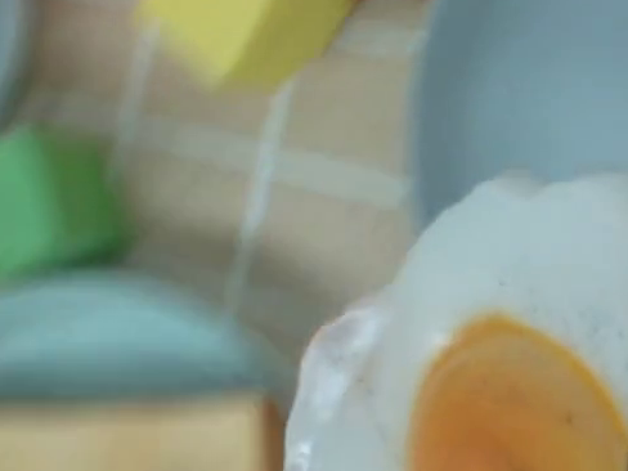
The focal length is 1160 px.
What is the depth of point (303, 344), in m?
0.30
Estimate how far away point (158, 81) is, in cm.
34.0
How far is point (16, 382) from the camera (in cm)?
34.4
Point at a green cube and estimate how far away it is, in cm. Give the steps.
Pixel: (31, 202)
Endpoints: (7, 135), (44, 270)
Apparent size = sqrt((44 - 7)^2 + (270 - 135)^2) = 140 px
Real size ≈ 3.8 cm
Depth = focal length * real size / apparent size = 1160 * 3.8 / 140 = 31.5 cm
